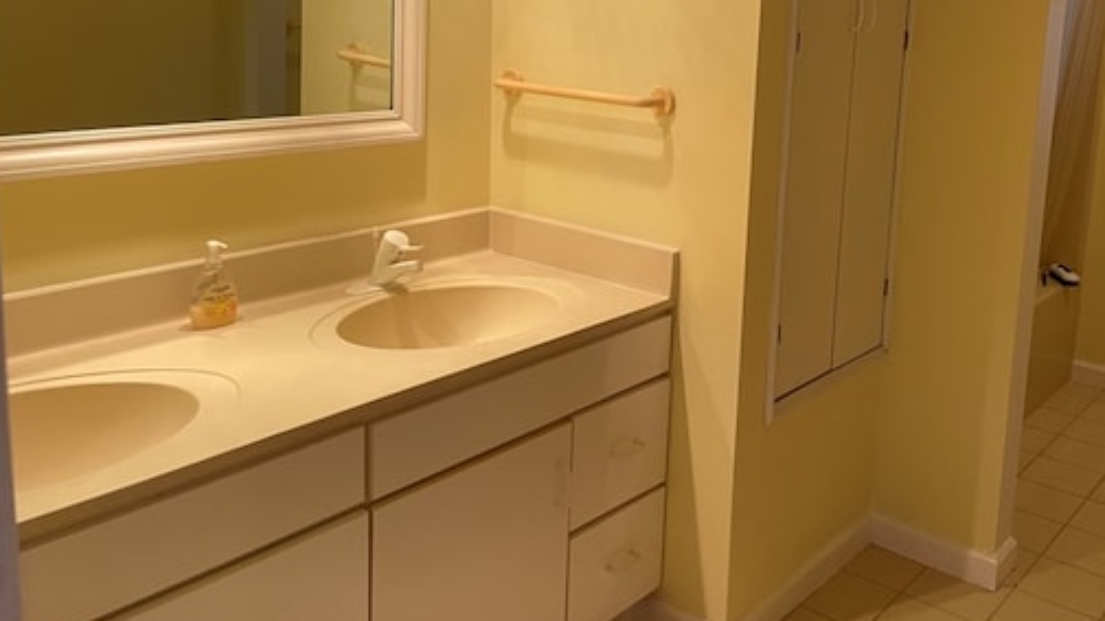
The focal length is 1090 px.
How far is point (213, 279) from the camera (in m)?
1.956
